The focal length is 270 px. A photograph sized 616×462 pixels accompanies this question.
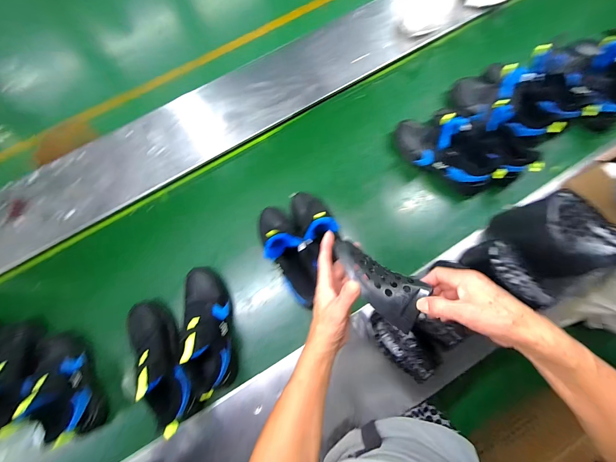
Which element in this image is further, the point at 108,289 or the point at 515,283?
the point at 108,289

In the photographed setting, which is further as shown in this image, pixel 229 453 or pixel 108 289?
pixel 108 289

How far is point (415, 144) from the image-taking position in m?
0.745

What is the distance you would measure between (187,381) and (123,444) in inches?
9.94

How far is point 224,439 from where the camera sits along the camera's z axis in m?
0.608

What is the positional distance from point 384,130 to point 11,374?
1.142 m

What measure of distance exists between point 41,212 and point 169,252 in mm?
365

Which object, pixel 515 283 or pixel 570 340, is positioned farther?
pixel 515 283

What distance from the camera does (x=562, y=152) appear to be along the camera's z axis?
0.782 m

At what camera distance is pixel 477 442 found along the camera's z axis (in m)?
1.088

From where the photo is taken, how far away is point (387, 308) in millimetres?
355

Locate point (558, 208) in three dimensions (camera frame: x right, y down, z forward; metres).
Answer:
(0.480, -0.044, 0.509)

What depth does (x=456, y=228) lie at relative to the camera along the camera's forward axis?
2.416 feet

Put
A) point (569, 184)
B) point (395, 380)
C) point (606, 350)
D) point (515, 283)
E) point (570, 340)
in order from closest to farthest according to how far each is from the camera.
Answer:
point (570, 340) → point (515, 283) → point (395, 380) → point (569, 184) → point (606, 350)

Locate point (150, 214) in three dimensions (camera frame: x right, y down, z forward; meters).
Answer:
(-0.465, -0.048, 0.787)

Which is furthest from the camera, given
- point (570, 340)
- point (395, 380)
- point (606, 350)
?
point (606, 350)

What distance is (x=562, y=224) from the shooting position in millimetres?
505

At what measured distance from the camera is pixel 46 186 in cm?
73.5

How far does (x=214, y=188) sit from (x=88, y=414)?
0.612m

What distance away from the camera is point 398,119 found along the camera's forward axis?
0.803 m

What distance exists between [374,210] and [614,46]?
0.766 meters

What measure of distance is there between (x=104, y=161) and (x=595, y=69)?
55.97 inches

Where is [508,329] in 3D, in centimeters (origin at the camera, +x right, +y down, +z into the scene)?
(22.1, 10.9, 29.3)
